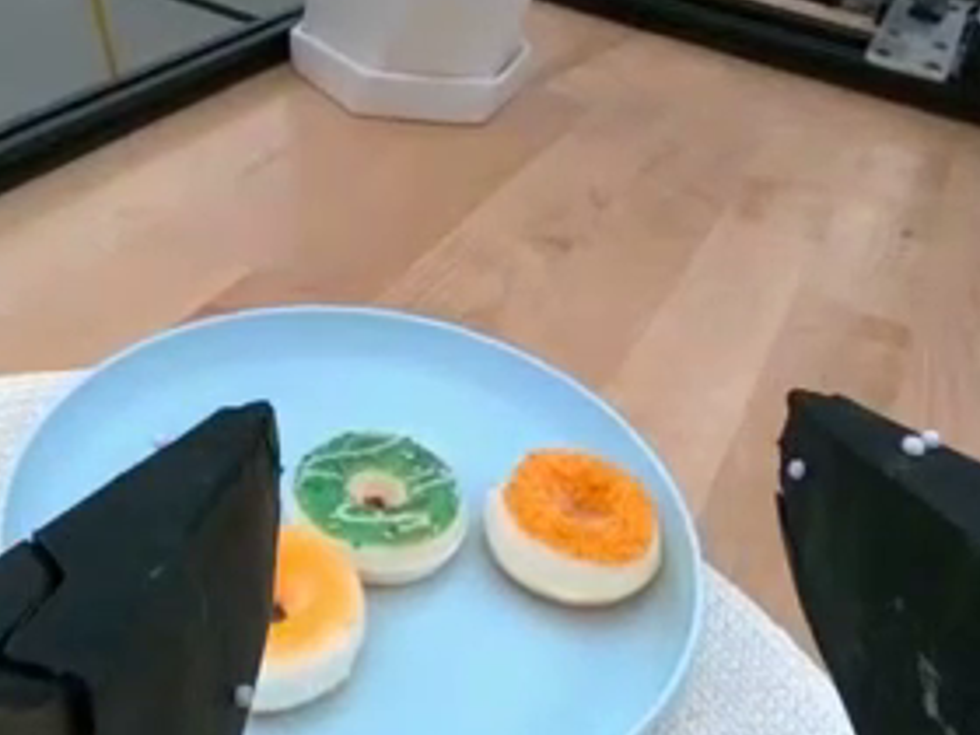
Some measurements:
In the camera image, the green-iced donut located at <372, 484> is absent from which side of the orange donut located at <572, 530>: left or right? right
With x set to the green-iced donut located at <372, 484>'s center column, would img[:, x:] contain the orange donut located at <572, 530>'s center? yes
